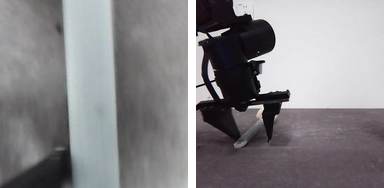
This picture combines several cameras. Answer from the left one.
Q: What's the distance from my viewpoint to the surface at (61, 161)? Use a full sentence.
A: The surface at (61, 161) is at a depth of 123 mm.
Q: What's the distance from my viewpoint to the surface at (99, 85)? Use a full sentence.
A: The surface at (99, 85) is at a depth of 122 mm.
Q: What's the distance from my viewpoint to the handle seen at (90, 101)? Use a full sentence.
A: The handle seen at (90, 101) is at a depth of 122 mm.
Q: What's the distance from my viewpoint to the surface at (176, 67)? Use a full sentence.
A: The surface at (176, 67) is at a depth of 142 mm.
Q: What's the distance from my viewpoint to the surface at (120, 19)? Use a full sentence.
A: The surface at (120, 19) is at a depth of 144 mm.
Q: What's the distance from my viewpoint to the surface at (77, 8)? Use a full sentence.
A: The surface at (77, 8) is at a depth of 123 mm.
